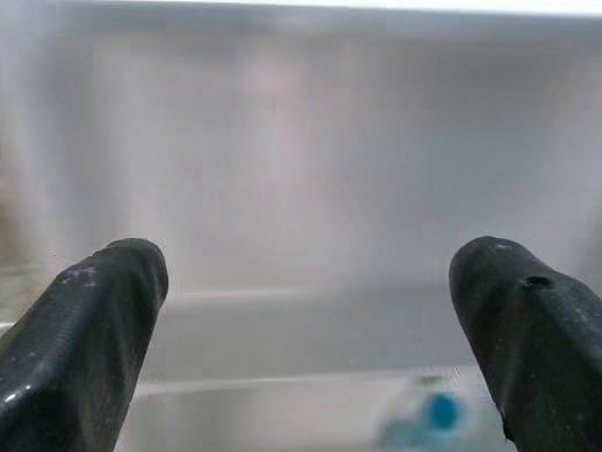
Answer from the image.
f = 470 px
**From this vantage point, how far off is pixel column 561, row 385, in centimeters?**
~6.7 cm

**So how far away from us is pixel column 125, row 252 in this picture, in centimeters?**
~8.7 cm

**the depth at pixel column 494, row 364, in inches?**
~3.3 in

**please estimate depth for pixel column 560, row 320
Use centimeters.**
~6.8 cm

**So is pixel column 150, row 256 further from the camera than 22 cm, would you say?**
no

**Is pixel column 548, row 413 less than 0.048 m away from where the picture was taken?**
no

